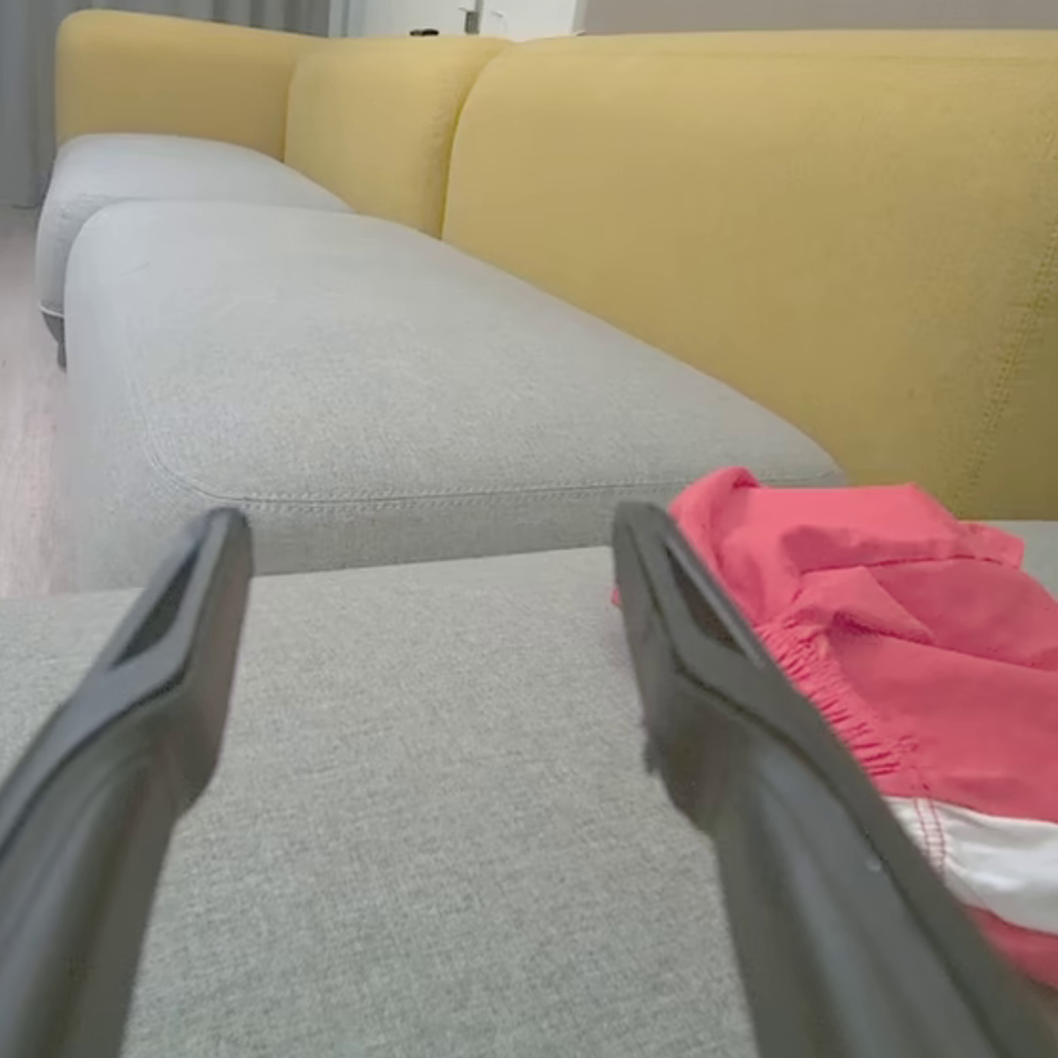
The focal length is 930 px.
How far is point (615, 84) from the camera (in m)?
1.16
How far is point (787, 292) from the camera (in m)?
0.86
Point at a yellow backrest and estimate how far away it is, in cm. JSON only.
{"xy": [943, 228], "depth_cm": 71.1}
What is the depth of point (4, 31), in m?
3.02
